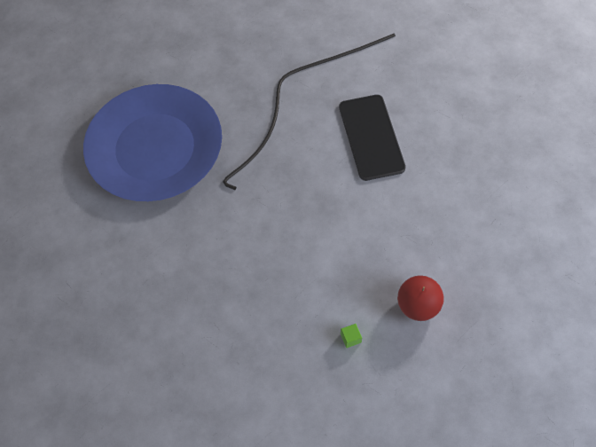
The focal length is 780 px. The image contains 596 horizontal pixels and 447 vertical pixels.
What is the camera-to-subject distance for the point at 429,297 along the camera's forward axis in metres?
1.06

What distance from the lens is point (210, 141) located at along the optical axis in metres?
1.24

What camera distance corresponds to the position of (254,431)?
1.04 meters

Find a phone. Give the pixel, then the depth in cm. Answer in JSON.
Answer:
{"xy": [372, 137], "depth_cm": 124.3}

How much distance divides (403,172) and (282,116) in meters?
0.22

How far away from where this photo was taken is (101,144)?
4.090 ft

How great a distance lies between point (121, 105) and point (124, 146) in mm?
76

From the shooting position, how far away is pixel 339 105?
1.27m

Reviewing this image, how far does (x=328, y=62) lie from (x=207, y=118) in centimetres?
23.5

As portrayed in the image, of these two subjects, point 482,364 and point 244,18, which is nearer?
point 482,364

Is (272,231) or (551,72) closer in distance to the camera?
(272,231)

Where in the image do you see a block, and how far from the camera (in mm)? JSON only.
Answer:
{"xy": [350, 335], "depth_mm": 1077}

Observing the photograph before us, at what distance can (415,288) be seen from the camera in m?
1.07

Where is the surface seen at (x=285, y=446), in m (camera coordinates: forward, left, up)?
(1.033, 0.017, -0.297)

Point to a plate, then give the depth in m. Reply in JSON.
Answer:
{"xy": [152, 142], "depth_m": 1.255}

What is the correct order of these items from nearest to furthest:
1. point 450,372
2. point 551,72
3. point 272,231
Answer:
point 450,372 < point 272,231 < point 551,72

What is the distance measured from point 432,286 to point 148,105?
0.56 meters

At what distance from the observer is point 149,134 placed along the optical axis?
1.26 meters

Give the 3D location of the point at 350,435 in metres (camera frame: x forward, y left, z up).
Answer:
(1.038, -0.070, -0.282)

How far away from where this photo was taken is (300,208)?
1.20 metres
